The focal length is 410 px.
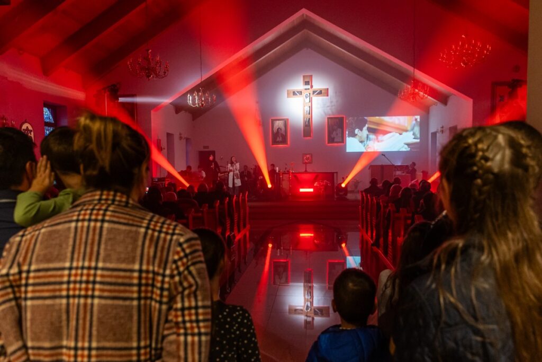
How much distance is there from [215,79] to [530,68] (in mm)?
12330

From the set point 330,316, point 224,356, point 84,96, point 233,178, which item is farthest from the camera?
point 233,178

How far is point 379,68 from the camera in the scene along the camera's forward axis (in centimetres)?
1331

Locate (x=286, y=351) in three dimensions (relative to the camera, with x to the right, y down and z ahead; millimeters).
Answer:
(121, 1367, 3277)

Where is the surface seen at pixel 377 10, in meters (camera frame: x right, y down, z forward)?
(2.73, -4.37, 10.52)

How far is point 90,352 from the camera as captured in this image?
98 centimetres

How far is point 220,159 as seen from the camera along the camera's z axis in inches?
653

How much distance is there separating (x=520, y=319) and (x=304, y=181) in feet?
44.4

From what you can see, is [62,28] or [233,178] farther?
[233,178]

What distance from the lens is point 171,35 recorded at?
11.0m

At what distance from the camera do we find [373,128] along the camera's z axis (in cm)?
1569

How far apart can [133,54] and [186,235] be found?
1091 cm

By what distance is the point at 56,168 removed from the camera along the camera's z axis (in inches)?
54.4

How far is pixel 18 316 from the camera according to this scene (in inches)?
40.5

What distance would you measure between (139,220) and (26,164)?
91 centimetres

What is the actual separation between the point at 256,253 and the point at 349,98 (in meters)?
10.4

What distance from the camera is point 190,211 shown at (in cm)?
592

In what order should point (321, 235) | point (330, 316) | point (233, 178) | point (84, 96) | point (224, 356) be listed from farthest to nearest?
point (233, 178), point (84, 96), point (321, 235), point (330, 316), point (224, 356)

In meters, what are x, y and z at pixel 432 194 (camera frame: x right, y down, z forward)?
(1.94, 0.16, 4.89)

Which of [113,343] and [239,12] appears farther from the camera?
[239,12]

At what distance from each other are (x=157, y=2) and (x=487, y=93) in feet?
27.7

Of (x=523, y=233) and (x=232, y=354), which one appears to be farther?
(x=232, y=354)

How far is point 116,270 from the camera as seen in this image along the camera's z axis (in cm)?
98
